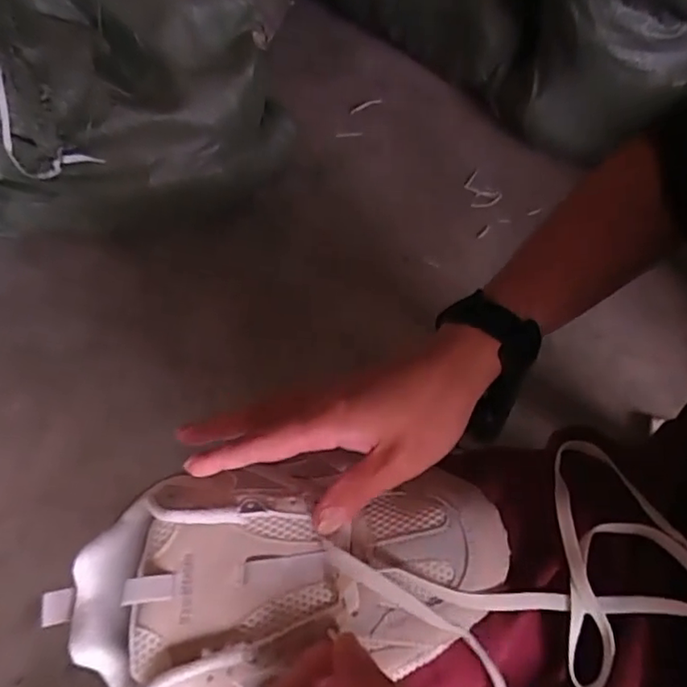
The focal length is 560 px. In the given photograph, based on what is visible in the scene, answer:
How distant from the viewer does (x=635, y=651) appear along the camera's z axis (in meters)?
0.345

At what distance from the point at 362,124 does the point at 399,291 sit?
2.002 ft

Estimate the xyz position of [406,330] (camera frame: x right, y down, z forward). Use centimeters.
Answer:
(12.7, -3.5, 111.2)

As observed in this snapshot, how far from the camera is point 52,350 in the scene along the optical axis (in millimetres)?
1062

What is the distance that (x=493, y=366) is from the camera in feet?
1.101

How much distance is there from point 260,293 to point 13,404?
445 mm

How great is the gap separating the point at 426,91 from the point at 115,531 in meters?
1.511

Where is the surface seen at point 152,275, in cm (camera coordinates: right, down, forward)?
(-36.1, -14.2, 109.4)

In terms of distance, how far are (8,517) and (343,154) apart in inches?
38.25

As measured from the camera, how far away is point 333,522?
0.339 m

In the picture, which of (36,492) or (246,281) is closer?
(36,492)

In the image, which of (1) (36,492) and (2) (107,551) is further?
(1) (36,492)

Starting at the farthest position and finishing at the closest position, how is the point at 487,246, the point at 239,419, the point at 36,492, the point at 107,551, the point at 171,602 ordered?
the point at 487,246, the point at 239,419, the point at 36,492, the point at 107,551, the point at 171,602

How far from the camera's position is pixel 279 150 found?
1.204 m

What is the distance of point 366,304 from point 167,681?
0.858m

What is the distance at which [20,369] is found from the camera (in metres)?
1.045

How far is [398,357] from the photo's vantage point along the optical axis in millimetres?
1104

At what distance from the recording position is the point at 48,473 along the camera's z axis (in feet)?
3.156

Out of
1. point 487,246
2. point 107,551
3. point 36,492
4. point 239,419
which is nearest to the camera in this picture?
point 107,551

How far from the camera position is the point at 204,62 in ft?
3.446

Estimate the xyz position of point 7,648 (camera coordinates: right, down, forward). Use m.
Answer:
(-0.407, 0.358, 0.805)

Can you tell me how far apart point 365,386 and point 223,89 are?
605 millimetres

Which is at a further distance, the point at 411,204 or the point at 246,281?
the point at 411,204
